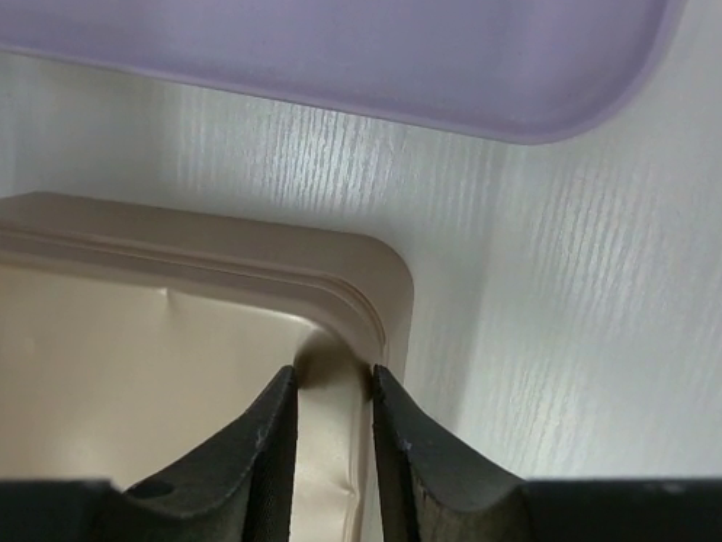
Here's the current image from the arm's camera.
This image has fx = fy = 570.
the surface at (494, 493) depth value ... 7.2 centimetres
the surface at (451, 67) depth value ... 18.8 centimetres
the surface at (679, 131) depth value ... 17.9 centimetres
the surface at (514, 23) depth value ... 18.0 centimetres
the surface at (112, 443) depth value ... 17.6 centimetres
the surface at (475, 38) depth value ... 18.4 centimetres
